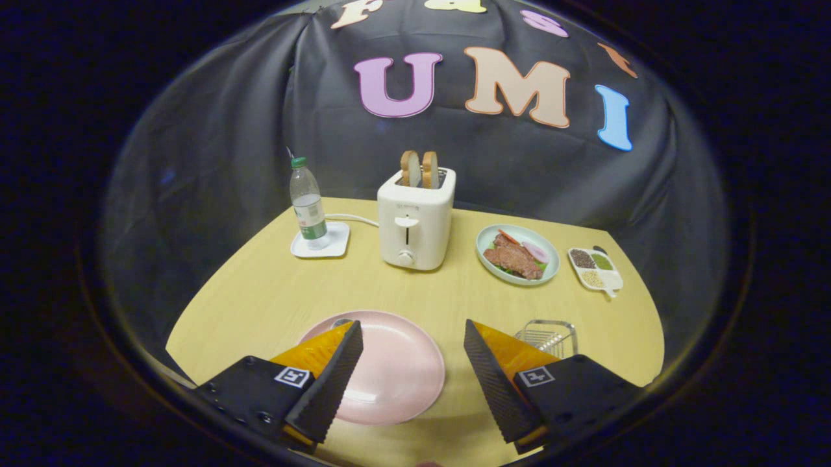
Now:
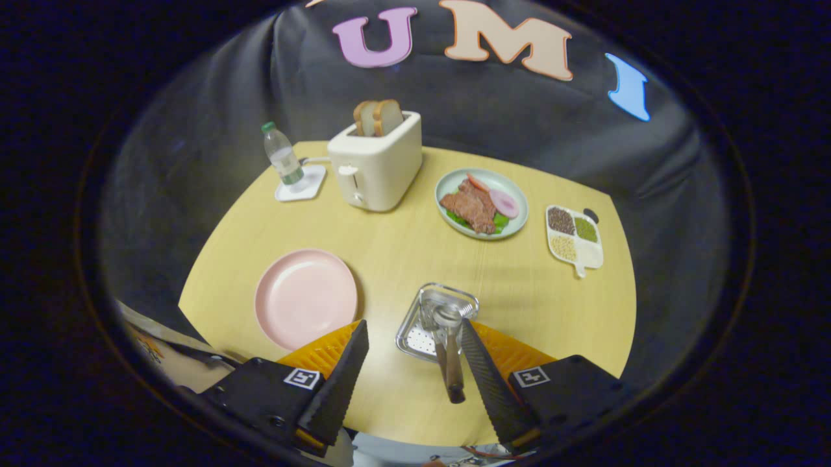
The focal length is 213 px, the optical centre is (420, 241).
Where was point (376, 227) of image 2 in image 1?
[425, 288]
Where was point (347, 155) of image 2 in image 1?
[405, 204]
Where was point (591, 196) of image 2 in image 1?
[594, 235]
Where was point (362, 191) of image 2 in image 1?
[413, 247]
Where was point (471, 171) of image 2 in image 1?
[500, 227]
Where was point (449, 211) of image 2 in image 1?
[496, 264]
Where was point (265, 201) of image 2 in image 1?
[277, 255]
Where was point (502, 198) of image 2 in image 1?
[533, 248]
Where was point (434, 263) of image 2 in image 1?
[497, 314]
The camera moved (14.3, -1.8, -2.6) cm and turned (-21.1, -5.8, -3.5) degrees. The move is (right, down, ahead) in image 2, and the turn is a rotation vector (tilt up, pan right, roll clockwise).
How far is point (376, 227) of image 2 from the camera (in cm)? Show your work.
Match in image 1: (425, 288)
Lens distortion: small
Corrected for the turn = (425, 288) rotated by (21.1, 5.8, 3.5) degrees = (446, 209)
Shift in x = 446 - 376 = 70 px
Pixels from centre = 446 - 420 = 26 px
Depth = (focal length × move right - pixels from centre × move ahead) / shift = (213 × 14.3 - 26 × (-2.6)) / 70 = (3045.9 - (-67.6)) / 70 = 3113.5 / 70 = 44.5 cm
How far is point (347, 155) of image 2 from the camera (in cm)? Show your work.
Match in image 1: (405, 204)
Lens distortion: too large to triangulate
Depth by eye ≈ 32.4 cm
